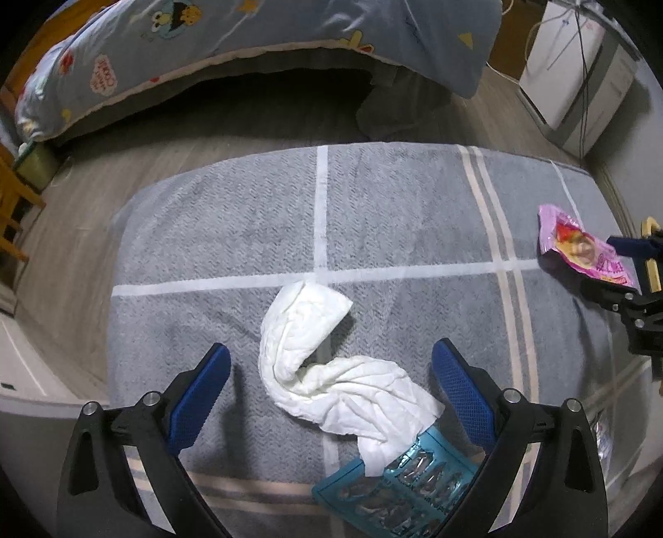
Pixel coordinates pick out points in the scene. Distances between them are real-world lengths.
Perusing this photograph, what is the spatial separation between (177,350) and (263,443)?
2.79 inches

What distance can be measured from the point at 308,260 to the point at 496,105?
3.162 feet

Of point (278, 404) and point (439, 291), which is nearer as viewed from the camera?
point (278, 404)

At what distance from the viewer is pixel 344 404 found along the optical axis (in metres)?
0.098

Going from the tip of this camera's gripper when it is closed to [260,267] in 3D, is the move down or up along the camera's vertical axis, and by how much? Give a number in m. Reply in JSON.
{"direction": "up", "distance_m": 0.038}

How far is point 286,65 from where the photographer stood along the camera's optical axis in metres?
0.399

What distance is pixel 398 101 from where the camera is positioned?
1.453 ft

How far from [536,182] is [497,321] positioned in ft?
0.493

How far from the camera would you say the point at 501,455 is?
4.1 centimetres

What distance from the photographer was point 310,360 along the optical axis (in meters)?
0.121

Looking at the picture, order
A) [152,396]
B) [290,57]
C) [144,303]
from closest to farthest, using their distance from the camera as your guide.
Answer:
[152,396]
[144,303]
[290,57]

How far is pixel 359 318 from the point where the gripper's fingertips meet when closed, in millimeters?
18

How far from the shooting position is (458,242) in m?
0.148

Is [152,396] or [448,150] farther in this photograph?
[448,150]

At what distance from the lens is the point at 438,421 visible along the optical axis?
0.360 ft

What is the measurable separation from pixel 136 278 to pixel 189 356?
0.071 m

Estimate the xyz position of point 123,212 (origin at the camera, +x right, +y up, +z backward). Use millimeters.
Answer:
(-194, 57, -174)

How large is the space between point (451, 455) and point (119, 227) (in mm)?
297

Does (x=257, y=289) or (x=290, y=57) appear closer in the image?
(x=257, y=289)

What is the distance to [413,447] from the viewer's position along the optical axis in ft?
0.322

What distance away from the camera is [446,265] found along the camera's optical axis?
143 mm

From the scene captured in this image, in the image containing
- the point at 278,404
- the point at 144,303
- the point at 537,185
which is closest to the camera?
the point at 278,404

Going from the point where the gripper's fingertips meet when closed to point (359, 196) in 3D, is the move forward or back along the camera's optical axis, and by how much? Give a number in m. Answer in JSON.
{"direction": "forward", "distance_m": 0.029}

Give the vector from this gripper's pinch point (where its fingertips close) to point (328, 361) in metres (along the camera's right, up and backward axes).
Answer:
(-0.001, -0.010, 0.008)

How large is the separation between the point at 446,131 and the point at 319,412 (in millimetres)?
668

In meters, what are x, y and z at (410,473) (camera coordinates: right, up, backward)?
(0.039, -0.098, -0.092)

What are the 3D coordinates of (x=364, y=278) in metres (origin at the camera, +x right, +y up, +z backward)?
(0.018, -0.003, -0.140)
